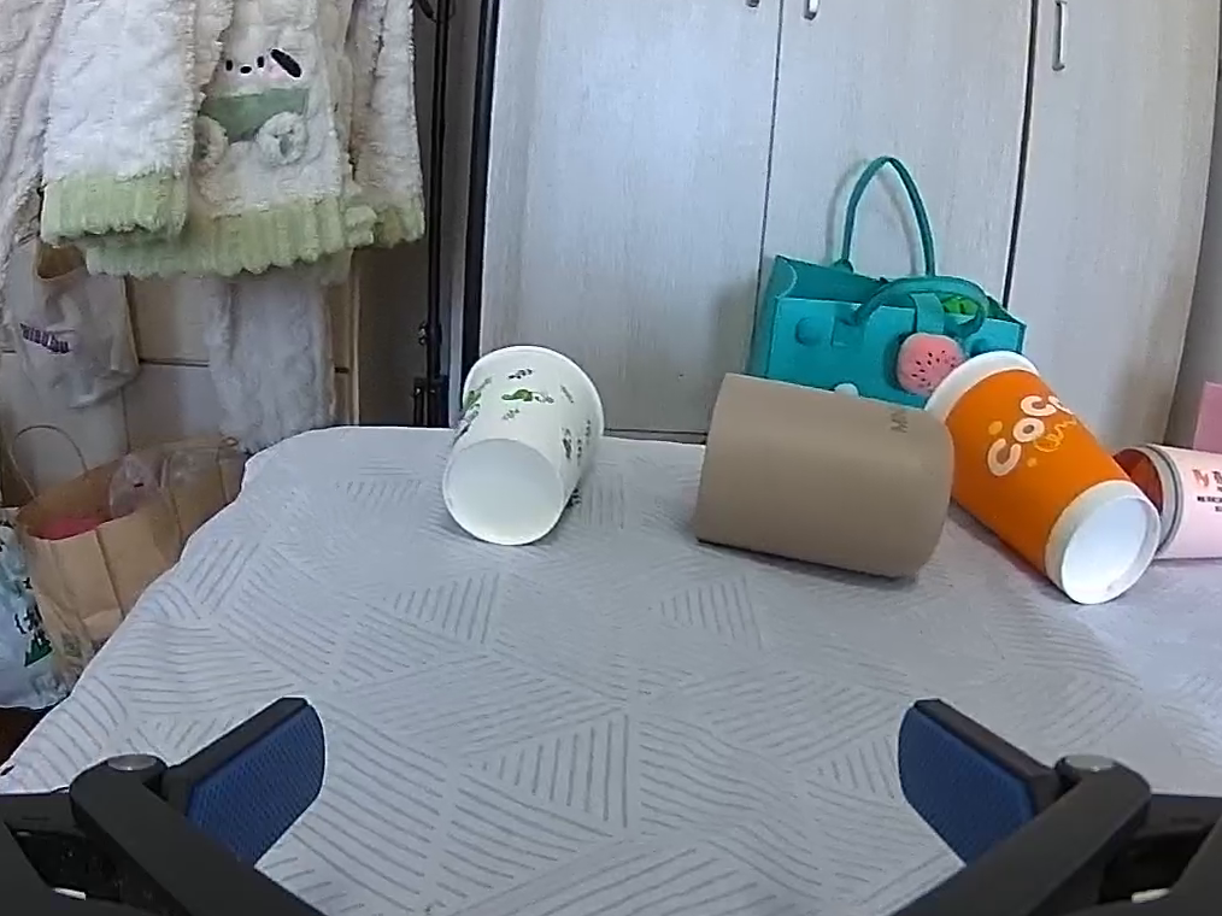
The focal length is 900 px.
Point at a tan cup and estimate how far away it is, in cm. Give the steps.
Pixel: (821, 477)
Endpoints: (706, 451), (950, 500)
Apparent size = √((950 − 706)² + (500 − 451)²) = 249 px
True size ≈ 10.6 cm
Depth = focal length × true size ÷ apparent size = 900 × 10.6 ÷ 249 = 38.3 cm
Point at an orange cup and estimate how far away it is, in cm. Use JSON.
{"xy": [1040, 489], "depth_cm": 38.8}
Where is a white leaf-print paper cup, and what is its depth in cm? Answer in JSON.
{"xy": [522, 462], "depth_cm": 37.4}
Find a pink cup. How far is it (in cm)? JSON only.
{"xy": [1203, 501], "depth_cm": 40.6}
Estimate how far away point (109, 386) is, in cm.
119.7
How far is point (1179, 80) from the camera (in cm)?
101.2
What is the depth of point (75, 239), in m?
0.59
